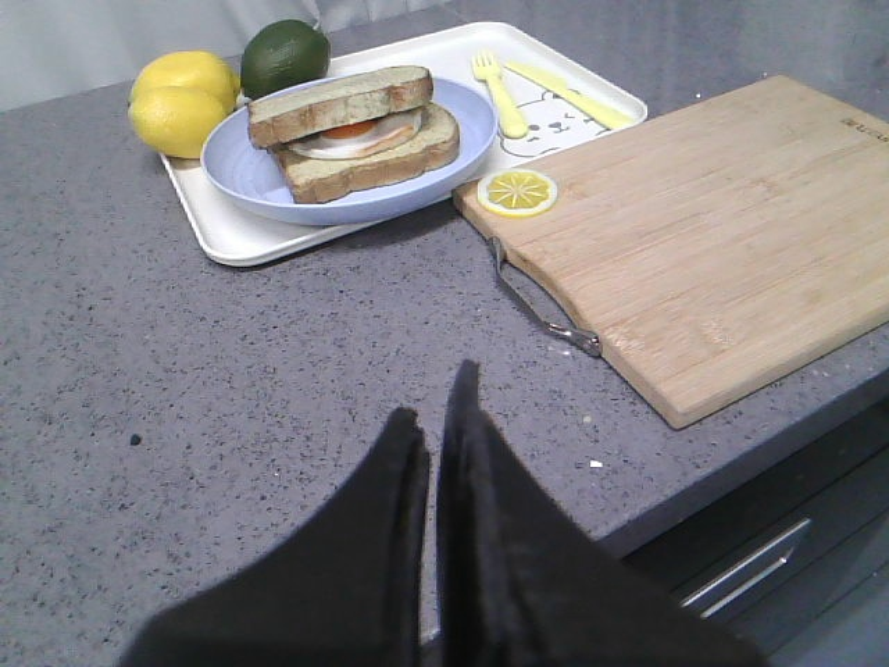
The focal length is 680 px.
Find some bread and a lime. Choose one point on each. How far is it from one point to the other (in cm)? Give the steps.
Bread: pixel (342, 99), depth ≈ 47.3 cm
Lime: pixel (284, 56), depth ≈ 59.0 cm
Difference in the image plane ≈ 9.9 cm
Depth difference = 59.0 − 47.3 = 11.7 cm
Straight-line distance = √(difference in the image plane² + depth difference²) = √(9.9² + 11.7²) = 15.3 cm
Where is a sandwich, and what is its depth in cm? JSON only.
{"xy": [364, 142], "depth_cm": 49.6}
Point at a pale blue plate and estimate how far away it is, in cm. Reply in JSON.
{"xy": [264, 174], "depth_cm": 53.0}
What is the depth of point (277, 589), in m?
0.064
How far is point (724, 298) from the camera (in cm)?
39.3
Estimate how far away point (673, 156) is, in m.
0.509
